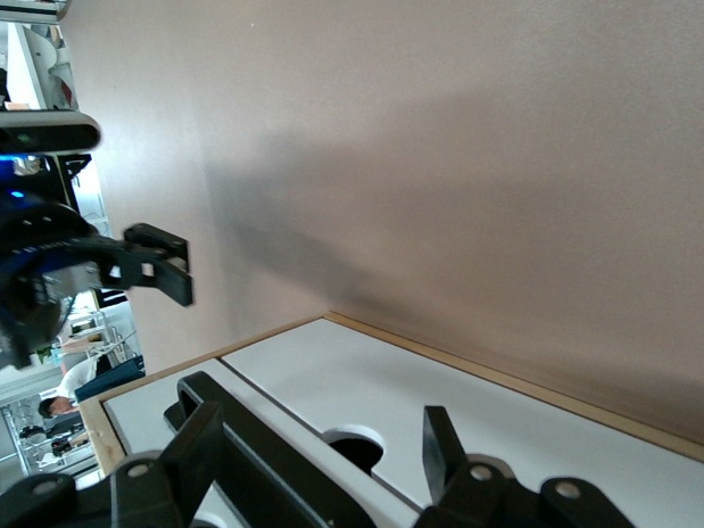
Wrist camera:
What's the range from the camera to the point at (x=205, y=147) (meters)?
about 0.546 m
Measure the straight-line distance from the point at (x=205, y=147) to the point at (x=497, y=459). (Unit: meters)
about 0.489 m
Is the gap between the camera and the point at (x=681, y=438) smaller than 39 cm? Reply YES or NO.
YES
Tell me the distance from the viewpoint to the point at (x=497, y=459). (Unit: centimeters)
about 19.2 cm
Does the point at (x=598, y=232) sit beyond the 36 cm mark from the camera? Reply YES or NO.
NO
